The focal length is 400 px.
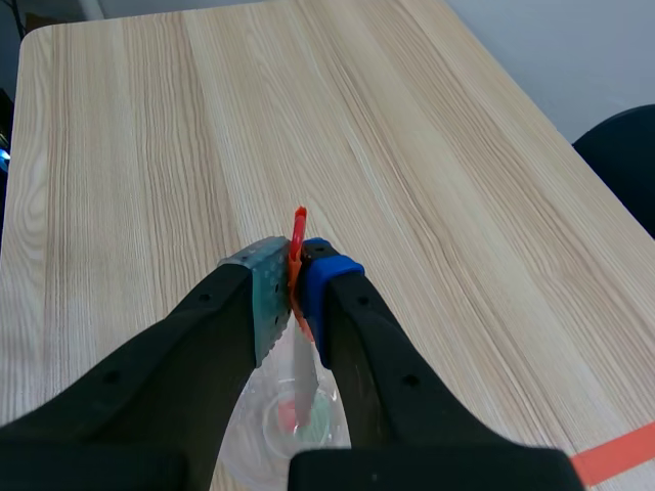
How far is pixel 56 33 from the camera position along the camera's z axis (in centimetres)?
51.1

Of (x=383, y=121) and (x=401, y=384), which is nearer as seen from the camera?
(x=401, y=384)

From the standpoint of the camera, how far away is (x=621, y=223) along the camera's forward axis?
1.343ft

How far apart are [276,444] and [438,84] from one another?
449 millimetres

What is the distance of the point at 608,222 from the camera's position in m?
0.409

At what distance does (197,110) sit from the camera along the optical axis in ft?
1.487

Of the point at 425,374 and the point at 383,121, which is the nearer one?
the point at 425,374

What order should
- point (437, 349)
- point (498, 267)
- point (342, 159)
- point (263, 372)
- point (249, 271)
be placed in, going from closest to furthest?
point (249, 271) < point (263, 372) < point (437, 349) < point (498, 267) < point (342, 159)

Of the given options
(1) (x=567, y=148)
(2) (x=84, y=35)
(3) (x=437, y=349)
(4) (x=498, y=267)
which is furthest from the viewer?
(2) (x=84, y=35)

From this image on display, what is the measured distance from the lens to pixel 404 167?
16.90 inches

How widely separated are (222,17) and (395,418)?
62.3cm

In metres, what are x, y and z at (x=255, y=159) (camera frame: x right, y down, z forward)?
(-0.082, -0.088, 0.420)

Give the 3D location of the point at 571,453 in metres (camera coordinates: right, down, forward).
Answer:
(0.176, 0.156, 0.292)

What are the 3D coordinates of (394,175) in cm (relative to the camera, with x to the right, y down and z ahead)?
(6.4, -7.1, 42.2)

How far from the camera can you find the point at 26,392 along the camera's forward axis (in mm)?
287

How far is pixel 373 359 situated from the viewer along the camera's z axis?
0.071m

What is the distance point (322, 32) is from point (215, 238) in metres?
0.355

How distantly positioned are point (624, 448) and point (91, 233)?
18.53 inches

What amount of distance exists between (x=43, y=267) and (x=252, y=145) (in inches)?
8.81

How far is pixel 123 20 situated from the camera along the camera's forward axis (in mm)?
536

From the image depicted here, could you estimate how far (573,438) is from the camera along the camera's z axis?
29.7 centimetres

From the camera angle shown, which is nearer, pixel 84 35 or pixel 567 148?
pixel 567 148

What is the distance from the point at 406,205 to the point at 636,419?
25.7cm
